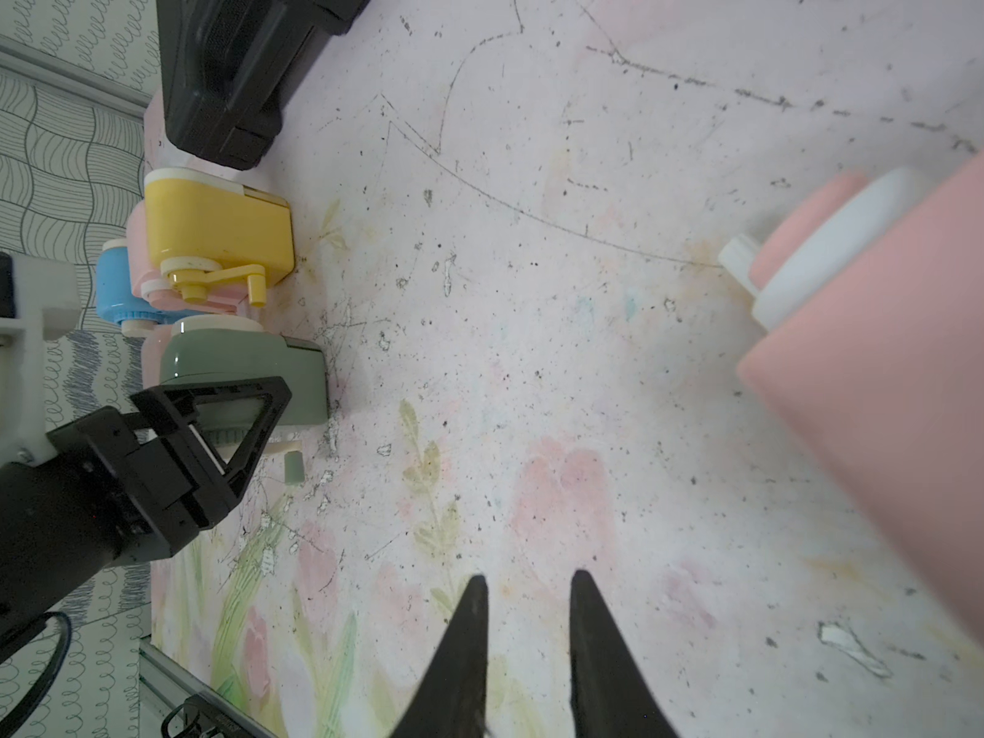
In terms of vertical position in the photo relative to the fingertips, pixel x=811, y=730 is further down.
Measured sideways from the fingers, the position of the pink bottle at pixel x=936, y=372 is 0.060 metres right.
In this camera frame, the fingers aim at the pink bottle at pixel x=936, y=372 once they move up.
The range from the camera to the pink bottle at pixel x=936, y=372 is 0.060 metres.
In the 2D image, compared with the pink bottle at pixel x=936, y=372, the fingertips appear lower.
